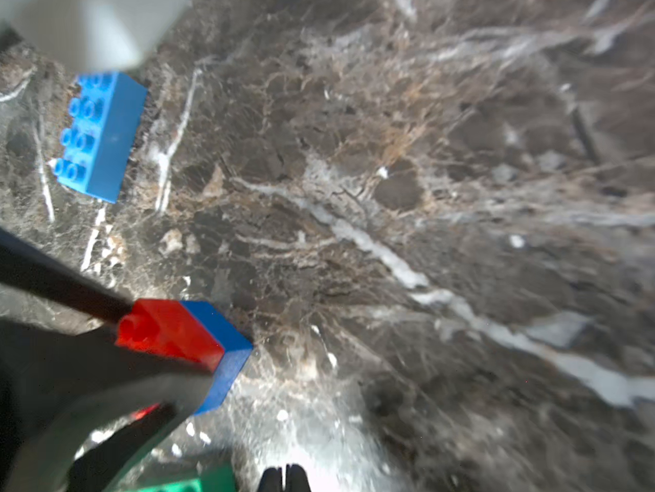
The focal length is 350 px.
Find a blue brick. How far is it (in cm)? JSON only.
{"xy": [97, 140], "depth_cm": 18.6}
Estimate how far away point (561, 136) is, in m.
0.10
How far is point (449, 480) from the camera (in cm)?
10.3
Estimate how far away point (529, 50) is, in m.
0.10
